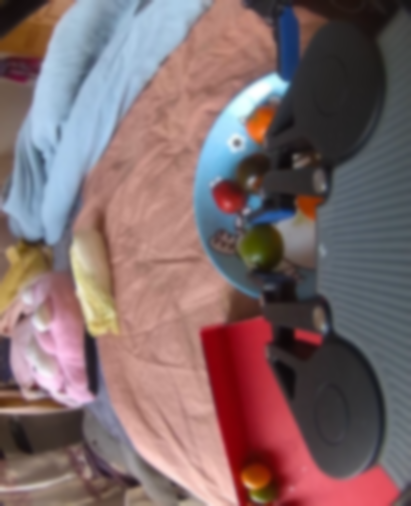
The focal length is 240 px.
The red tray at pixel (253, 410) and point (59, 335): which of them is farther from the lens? point (59, 335)
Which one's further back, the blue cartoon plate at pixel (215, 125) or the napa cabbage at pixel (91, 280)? napa cabbage
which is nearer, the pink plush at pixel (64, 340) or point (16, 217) pink plush at pixel (64, 340)
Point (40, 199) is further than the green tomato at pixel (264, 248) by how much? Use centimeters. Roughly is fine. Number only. 57
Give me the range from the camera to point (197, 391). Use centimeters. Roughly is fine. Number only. 25
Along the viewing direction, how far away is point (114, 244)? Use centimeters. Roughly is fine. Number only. 42
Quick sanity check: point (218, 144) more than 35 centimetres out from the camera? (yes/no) no
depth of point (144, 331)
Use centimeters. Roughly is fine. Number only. 34
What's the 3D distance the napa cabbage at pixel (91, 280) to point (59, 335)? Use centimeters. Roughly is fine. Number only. 19
